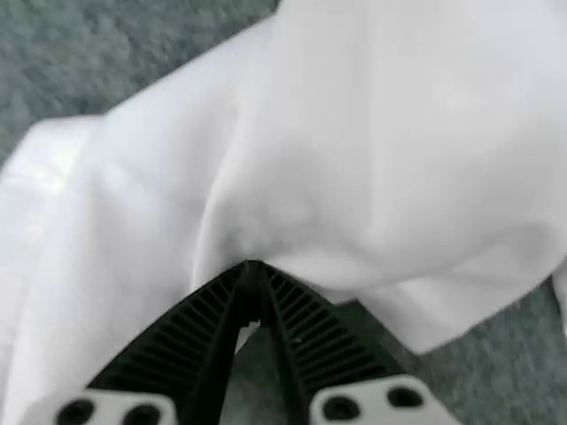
### I need the actual distance from the spot at pixel (266,170) to the white shirt located at (372,150), not the on-screen one.
It comes to 3.5 cm.

### Give the 3D distance separating the spot at pixel (63,26) and the spot at pixel (420,357).
It's about 15.5 cm.

### How far from the camera would you say the spot at pixel (541,38) is?
About 13.0 cm from the camera.

### If I'm looking through this camera, how far away is the white shirt located at (372,150)?
Roughly 13.0 cm.

### Range to the spot at pixel (480,173)?
About 12.9 cm.

### What's the distance from my viewpoint to the spot at pixel (557,139)?
The camera is 12.9 cm from the spot at pixel (557,139).

